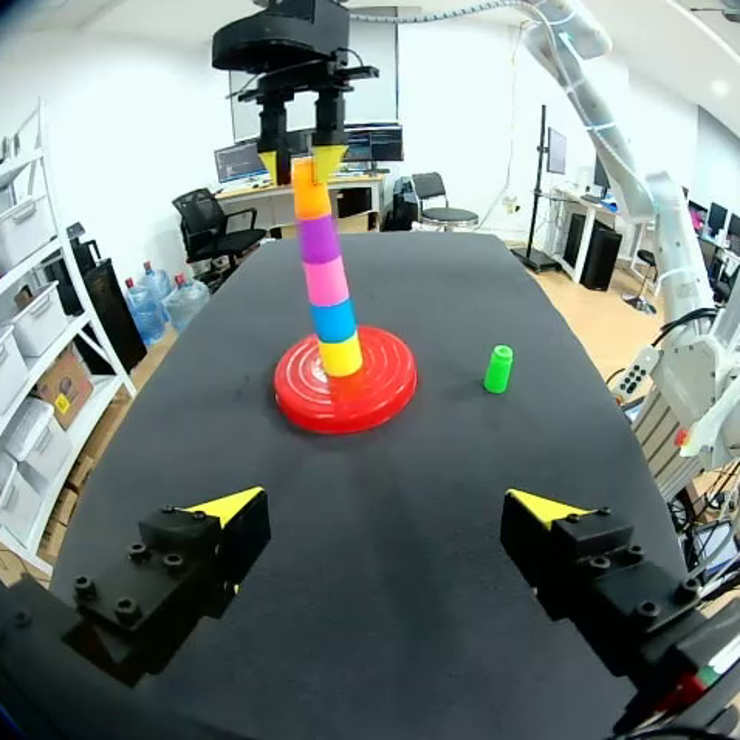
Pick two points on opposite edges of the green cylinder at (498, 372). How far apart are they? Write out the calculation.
Real span ≈ 6.1 cm
Edge pixels: (493, 394), (505, 344)
Span in pixels = √((505 - 493)² + (394 - 344)²) = 51 px
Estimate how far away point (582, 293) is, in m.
2.309
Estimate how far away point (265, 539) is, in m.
0.099
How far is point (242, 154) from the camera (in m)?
2.402
